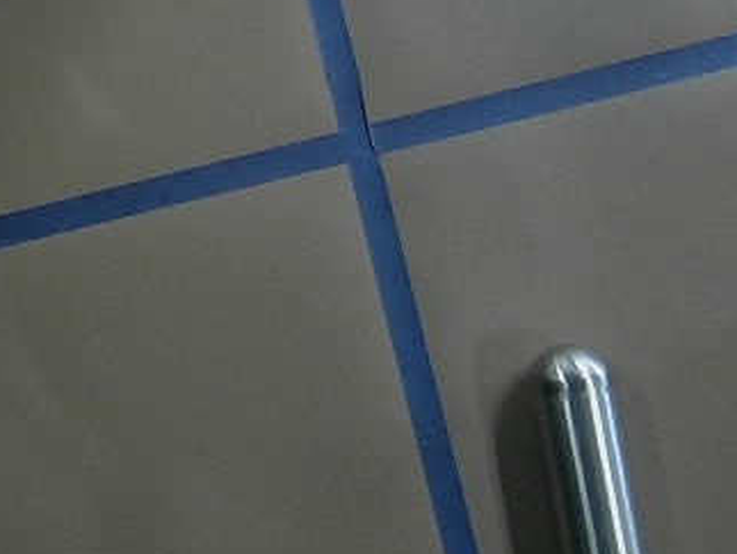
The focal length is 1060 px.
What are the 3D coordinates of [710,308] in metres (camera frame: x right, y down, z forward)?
(0.102, 0.009, 0.330)

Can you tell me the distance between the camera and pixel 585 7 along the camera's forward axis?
0.324 metres

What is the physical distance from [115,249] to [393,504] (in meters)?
0.114

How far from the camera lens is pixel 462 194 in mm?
324

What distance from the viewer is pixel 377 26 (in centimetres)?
32.1

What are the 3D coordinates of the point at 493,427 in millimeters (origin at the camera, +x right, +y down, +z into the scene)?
(37, 45, 328)

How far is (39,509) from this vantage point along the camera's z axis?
321 mm

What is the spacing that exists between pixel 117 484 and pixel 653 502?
0.161 m

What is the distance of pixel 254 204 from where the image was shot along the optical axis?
32.1 centimetres

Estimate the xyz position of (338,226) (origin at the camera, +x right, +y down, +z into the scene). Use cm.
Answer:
(-0.9, -1.5, 32.3)

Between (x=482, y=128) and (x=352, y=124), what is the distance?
1.55 inches

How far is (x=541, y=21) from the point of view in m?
0.323

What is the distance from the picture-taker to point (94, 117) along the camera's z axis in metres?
0.317

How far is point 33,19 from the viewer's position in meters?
0.315

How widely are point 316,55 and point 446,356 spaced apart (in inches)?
3.92

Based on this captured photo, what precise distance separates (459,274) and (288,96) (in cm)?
7.5

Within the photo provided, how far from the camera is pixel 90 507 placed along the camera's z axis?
322mm

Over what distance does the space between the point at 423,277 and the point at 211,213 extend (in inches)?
2.65
